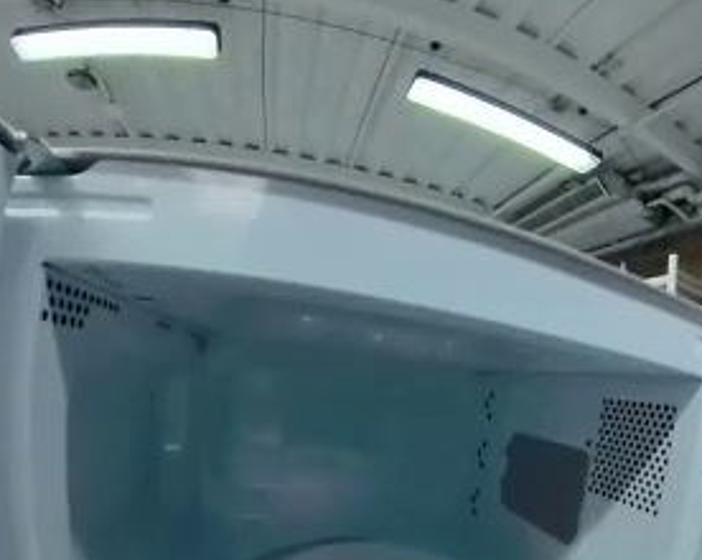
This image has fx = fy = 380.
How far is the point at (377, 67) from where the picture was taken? Maybe 98.9 in.
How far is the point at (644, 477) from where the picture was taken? Maybe 6.3 in.
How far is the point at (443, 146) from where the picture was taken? Maybe 124.6 in.
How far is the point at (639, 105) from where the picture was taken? Maybe 80.7 in.
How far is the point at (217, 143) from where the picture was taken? Maybe 144.1 in.
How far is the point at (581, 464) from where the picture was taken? Maybe 8.3 in.
